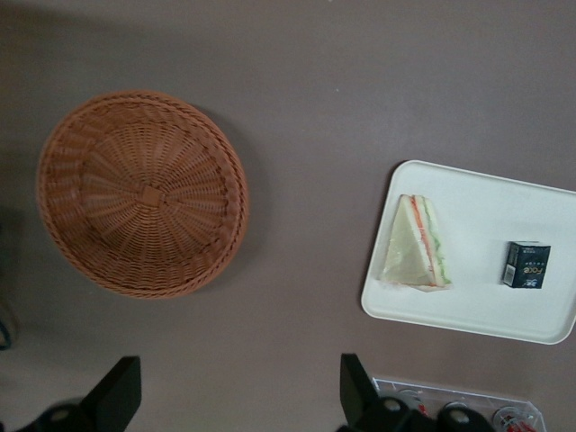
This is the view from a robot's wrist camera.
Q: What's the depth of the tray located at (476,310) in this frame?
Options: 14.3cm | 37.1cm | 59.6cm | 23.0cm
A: 59.6cm
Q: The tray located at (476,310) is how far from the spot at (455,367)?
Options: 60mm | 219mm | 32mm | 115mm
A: 115mm
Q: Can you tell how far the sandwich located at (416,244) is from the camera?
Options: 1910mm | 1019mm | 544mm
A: 544mm
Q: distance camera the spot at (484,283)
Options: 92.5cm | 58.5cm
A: 58.5cm
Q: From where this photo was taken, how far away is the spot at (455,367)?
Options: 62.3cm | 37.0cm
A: 62.3cm
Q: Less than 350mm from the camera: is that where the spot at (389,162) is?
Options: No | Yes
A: No
